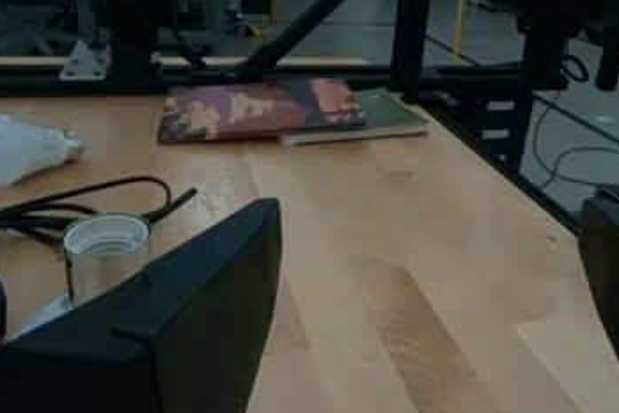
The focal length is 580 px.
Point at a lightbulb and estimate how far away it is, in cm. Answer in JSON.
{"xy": [4, 148], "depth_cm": 44.9}
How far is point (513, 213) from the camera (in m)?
0.507
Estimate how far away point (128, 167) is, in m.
0.514
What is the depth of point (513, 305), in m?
0.391
